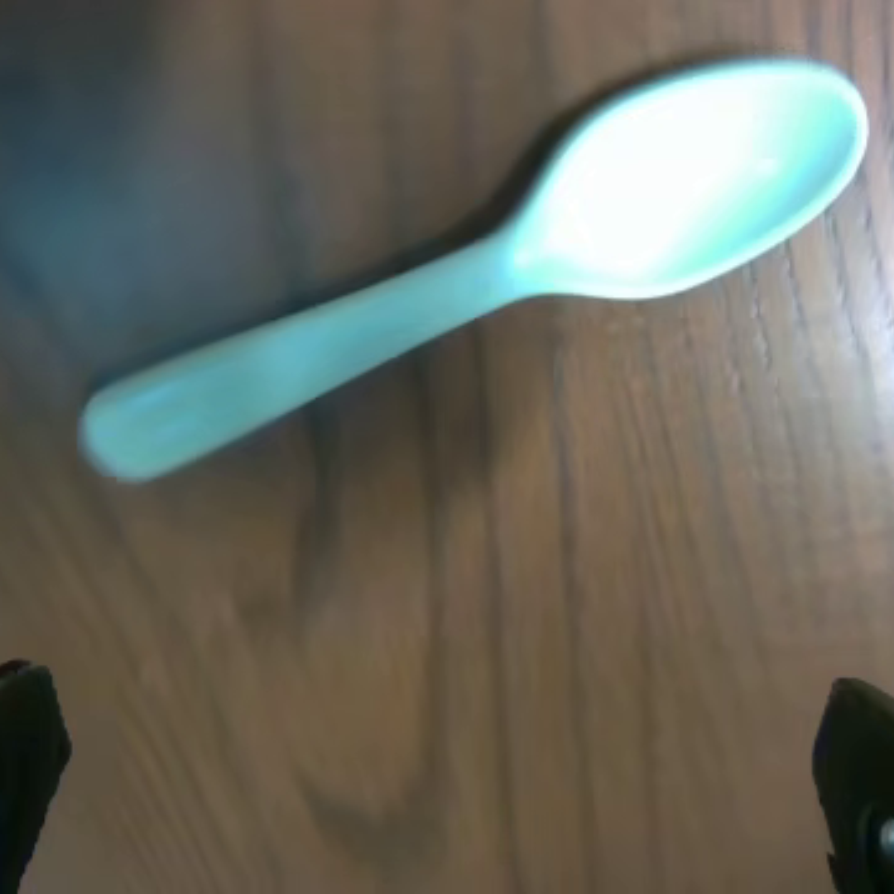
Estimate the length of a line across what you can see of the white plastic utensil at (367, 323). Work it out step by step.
True span ~ 16.7 cm
Edges: (87, 453), (858, 97)
Apparent span = sqrt((858 - 87)**2 + (453 - 97)**2) = 849 px
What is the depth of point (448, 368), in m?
0.162
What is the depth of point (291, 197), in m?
0.154
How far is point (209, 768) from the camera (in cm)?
22.3
